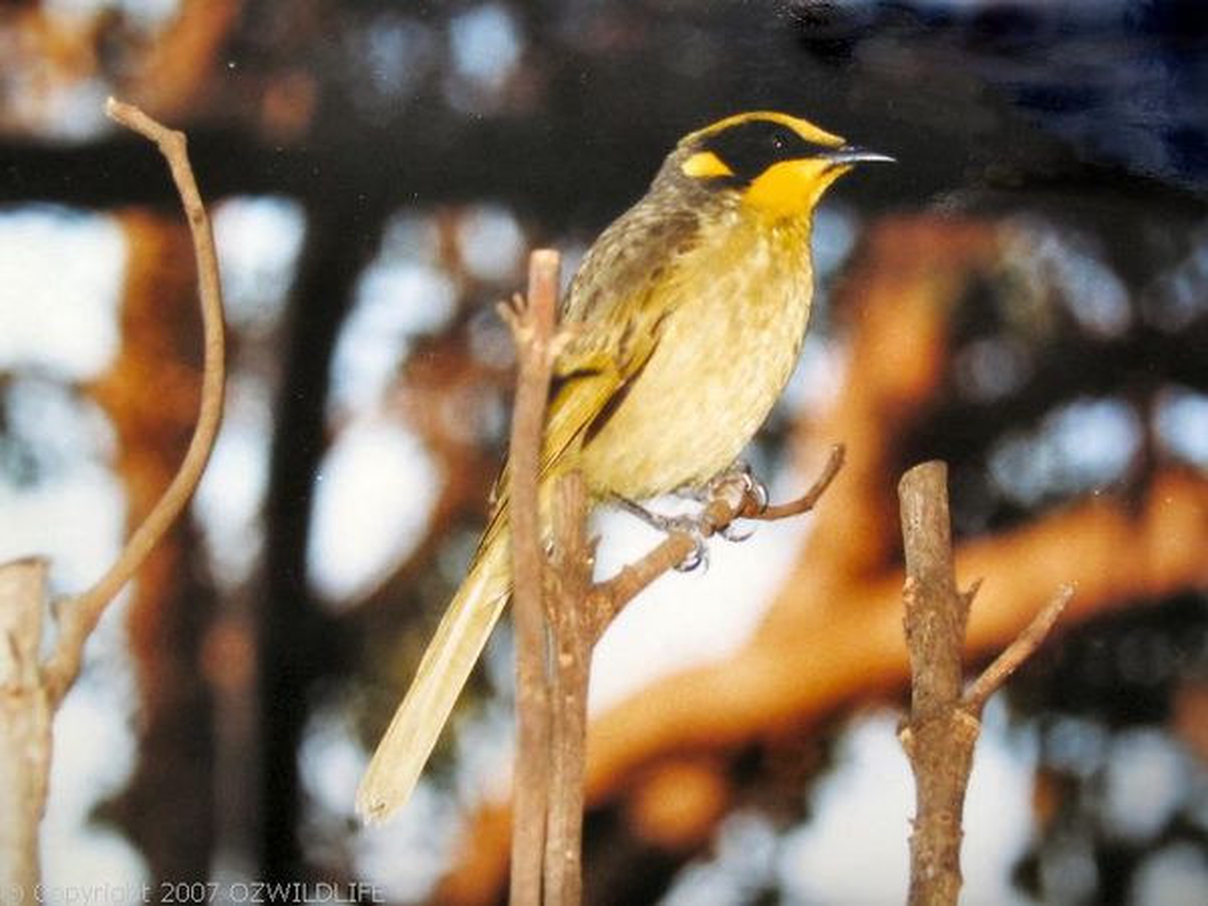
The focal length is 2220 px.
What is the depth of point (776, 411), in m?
0.595
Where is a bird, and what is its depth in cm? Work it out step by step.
Pixel: (653, 371)
Opposite edges: (363, 818), (810, 123)
Apparent size = √((810 - 363)² + (818 - 123)²) = 826 px
Real size ≈ 21.4 cm
Distance from the camera = focal length · real size / apparent size = 2220 · 21.4 / 826 = 57.5 cm
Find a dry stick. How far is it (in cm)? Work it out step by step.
Pixel: (200, 443)
Opposite edges: (61, 697), (182, 135)
Apparent size = √((182 - 61)² + (697 - 135)²) = 575 px
Real size ≈ 12.2 cm
Distance from the camera = focal length · real size / apparent size = 2220 · 12.2 / 575 = 47.1 cm
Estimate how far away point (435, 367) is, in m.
0.584
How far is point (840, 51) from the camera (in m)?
0.613
